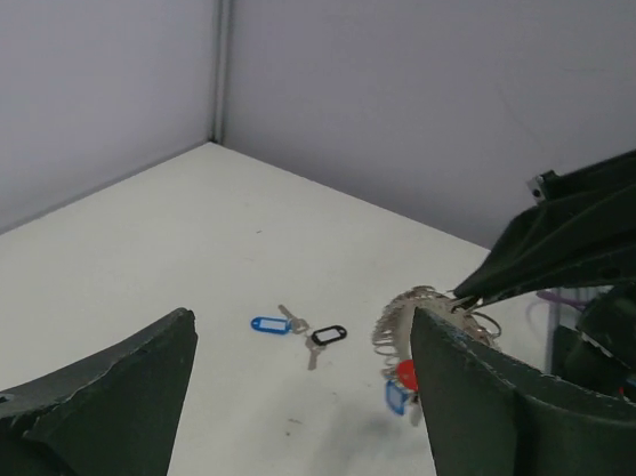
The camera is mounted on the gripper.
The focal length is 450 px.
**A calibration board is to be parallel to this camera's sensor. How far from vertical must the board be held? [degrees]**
33

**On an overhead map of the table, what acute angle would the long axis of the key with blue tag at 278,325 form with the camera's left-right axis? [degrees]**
2

